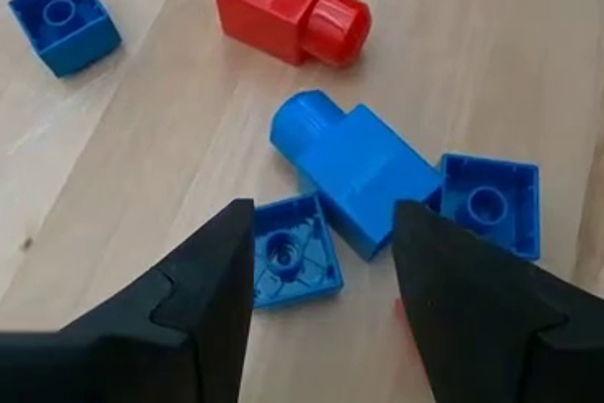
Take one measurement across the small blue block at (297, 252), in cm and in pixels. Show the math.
True span ~ 3.4 cm
Opposite edges: (297, 197), (297, 303)
Apparent span = 303 - 197 = 106 px
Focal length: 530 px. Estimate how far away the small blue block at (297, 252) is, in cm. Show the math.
Depth = focal length * true span / apparent span = 530 * 3.4 / 106 = 17.0 cm
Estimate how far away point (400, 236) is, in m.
0.098
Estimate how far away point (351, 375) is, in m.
0.176
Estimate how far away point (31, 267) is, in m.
0.196
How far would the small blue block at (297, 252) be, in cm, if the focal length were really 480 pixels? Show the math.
Depth = focal length * true span / apparent span = 480 * 3.4 / 106 = 15.4 cm
